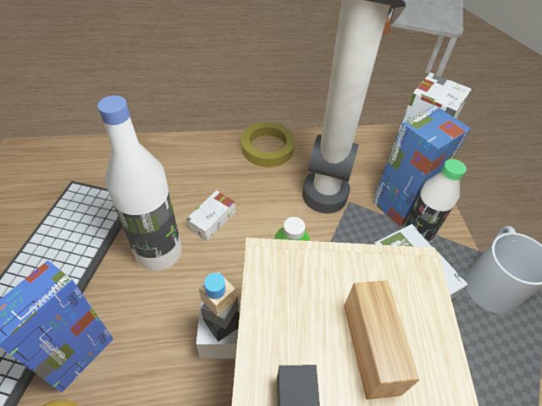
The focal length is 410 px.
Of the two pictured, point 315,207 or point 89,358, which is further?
point 315,207

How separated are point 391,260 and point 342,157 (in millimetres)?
233

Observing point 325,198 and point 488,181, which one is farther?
point 488,181

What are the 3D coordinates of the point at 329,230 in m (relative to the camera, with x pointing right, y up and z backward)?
(0.104, -0.049, -0.724)

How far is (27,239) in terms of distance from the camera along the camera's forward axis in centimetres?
66.8

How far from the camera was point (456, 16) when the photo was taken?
2.021 m

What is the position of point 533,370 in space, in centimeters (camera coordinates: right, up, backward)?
(37.5, -23.9, -58.5)

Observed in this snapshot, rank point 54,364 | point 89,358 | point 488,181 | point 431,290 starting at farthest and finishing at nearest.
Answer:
point 488,181
point 89,358
point 54,364
point 431,290

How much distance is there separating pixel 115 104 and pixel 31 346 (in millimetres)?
278

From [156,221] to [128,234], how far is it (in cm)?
5.8

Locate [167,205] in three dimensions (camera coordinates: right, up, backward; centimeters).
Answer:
(-14.4, -0.3, -57.0)

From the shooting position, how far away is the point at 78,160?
0.803m

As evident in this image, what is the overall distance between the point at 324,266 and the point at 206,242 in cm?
29.7

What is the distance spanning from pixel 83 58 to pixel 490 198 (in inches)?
93.00

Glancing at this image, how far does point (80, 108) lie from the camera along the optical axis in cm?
216.3

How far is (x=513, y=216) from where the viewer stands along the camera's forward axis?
6.016 ft

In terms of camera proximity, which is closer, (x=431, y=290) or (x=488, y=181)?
(x=431, y=290)

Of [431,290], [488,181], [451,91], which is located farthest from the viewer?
[488,181]

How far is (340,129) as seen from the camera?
58.3cm

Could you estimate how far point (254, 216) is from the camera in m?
0.737

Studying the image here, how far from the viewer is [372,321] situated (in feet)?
1.186

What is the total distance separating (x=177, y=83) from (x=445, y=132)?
199.1cm

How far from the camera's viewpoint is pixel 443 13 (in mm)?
2032
